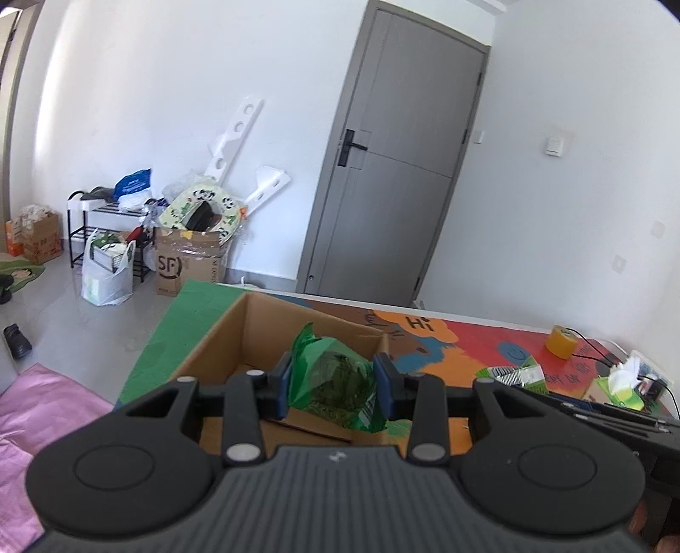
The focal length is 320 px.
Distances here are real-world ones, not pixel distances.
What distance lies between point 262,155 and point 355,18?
103.6 cm

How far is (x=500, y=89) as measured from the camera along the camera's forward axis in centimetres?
142.9

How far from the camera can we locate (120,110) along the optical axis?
1396 mm

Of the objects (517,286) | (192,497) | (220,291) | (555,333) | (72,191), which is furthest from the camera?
(72,191)

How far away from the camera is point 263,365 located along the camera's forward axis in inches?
13.72

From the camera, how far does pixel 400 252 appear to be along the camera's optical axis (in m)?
2.08

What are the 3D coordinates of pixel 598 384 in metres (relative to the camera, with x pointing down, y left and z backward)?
(0.171, -0.455, -0.388)

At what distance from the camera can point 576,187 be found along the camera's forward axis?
3.082 feet

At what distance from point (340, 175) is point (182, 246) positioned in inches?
38.83

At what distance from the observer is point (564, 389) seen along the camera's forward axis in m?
0.46

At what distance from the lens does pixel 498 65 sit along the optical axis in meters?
1.44

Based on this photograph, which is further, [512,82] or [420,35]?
[420,35]

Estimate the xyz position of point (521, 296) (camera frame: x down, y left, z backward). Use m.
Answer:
(0.049, -0.814, -1.227)

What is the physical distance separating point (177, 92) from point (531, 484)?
6.745ft

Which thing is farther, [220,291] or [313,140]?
[313,140]

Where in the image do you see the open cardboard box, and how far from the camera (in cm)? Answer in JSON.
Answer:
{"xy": [272, 340], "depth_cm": 33.6}

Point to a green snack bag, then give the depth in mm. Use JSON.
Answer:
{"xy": [336, 379], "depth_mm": 131}

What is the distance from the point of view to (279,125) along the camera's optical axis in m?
1.62

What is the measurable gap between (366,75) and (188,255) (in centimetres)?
143.3
